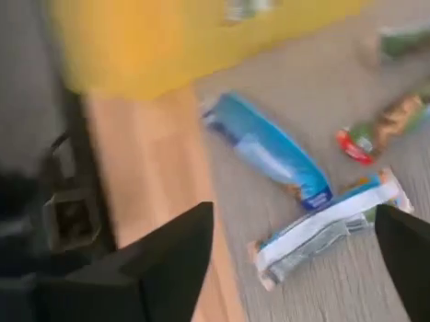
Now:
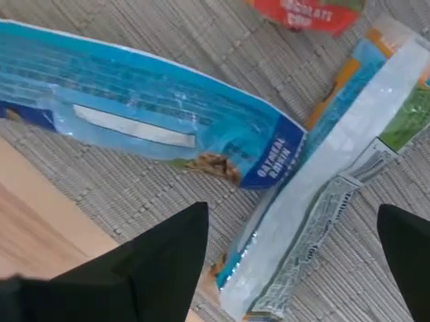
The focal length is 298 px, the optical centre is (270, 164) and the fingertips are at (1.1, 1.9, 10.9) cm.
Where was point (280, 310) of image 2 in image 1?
[282, 276]
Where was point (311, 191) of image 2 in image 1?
[325, 222]
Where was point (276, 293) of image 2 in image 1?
[286, 263]
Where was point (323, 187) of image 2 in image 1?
[331, 223]
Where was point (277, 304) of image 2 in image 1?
[283, 272]
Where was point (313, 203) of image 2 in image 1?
[324, 228]
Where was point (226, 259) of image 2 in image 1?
[270, 237]
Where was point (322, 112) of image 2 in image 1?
[345, 192]
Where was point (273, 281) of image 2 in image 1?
[288, 256]
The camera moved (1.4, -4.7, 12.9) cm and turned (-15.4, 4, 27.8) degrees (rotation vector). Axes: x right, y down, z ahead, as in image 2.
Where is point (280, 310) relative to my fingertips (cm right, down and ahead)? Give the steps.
Match in image 1: (282, 276)
Lens distortion: small
Without the rotation = (282, 276) rotated by (15.4, -4, -27.8) degrees = (291, 181)
Disparity in y = 181 − 310 = -129 px
Pixels from centre = 181 − 164 = 17 px
Depth = (focal length × move down − pixels from centre × move ahead) / disparity = (298 × (-4.7) − 17 × 12.9) / (-129) = (-1400.6 − 219.3) / (-129) = -1619.9 / (-129) = 12.6 cm
Right of the camera = (x − centre x) × depth / focal length = (280 − 270) × 12.6 / 298 = 0.4 cm
Down from the camera = (y − centre y) × depth / focal length = (310 − 164) × 12.6 / 298 = 6.2 cm
From the fingertips = (right, down, depth) − fingertips = (0.4, 6.2, 12.6) − (1.1, 1.9, 10.9) = (-0.7, 4.3, 1.7) cm
Is that point where the fingertips would close? no
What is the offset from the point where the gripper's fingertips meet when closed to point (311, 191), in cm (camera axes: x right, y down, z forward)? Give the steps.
Match in image 1: (325, 222)
Lens distortion: small
Without the rotation = (325, 222) rotated by (15.4, -4, -27.8) degrees = (306, 117)
Disparity in y = 117 − 191 = -74 px
Pixels from centre = 117 − 164 = -47 px
Depth = (focal length × move down − pixels from centre × move ahead) / disparity = (298 × (-4.7) − (-47) × 12.9) / (-74) = (-1400.6 − (-606.3)) / (-74) = -794.3 / (-74) = 10.7 cm
Right of the camera = (x − centre x) × depth / focal length = (311 − 270) × 10.7 / 298 = 1.5 cm
Down from the camera = (y − centre y) × depth / focal length = (191 − 164) × 10.7 / 298 = 1.0 cm
From the fingertips = (right, down, depth) − fingertips = (1.5, 1.0, 10.7) − (1.1, 1.9, 10.9) = (0.4, -0.9, -0.2) cm
Is that point where the fingertips would close? yes
